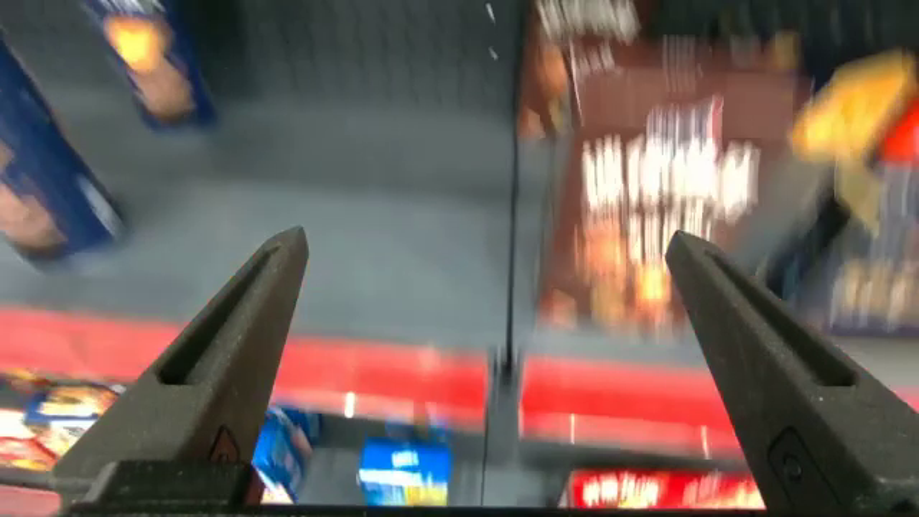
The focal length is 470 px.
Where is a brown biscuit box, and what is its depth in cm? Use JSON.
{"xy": [684, 106], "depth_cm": 19.0}
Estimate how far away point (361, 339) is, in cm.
28.9
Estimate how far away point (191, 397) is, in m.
0.072
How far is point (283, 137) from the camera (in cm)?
44.2
